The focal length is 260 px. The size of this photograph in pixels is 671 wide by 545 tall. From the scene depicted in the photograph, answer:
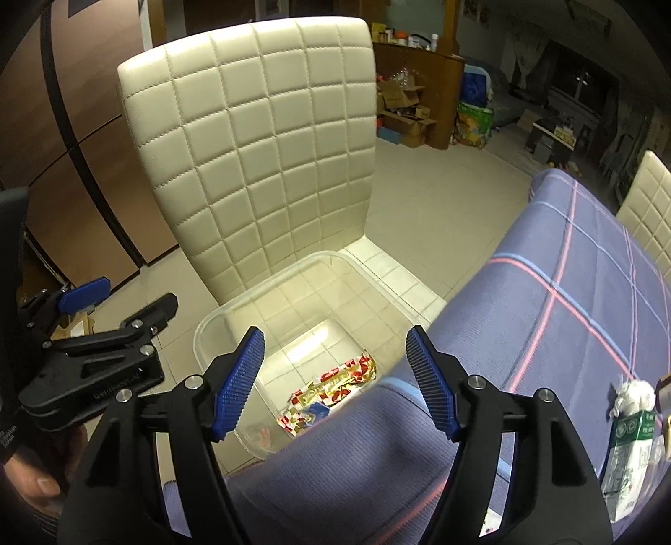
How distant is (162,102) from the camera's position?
8.04 inches

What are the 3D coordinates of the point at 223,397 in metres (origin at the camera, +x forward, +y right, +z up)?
(0.069, -0.035, -0.041)

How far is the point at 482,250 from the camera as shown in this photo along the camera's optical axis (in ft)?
4.083

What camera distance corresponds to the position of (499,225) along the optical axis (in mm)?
1373

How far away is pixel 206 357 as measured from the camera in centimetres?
29.9

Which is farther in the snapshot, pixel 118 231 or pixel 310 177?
pixel 118 231

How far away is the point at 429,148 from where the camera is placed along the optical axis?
1.950 metres

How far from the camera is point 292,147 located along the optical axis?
36.7 cm

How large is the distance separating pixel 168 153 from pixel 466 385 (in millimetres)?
353

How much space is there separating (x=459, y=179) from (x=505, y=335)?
183.7 centimetres

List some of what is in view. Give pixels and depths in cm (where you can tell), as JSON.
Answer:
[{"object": "clear plastic bin", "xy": [235, 310]}, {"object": "blue torn paper cup", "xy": [317, 411], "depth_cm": 37.1}, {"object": "cream quilted chair", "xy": [260, 159], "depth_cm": 34.7}, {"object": "blue plaid cloth", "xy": [565, 293]}]

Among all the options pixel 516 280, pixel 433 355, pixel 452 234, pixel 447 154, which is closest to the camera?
pixel 433 355

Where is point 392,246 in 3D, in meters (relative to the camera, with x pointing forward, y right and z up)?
(1.256, 0.285, 0.110)

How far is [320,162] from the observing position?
1.350 feet

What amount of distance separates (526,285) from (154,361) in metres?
0.273

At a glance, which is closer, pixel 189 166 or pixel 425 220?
pixel 189 166

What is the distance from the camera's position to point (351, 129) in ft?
1.302

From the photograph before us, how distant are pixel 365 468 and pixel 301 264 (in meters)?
0.308
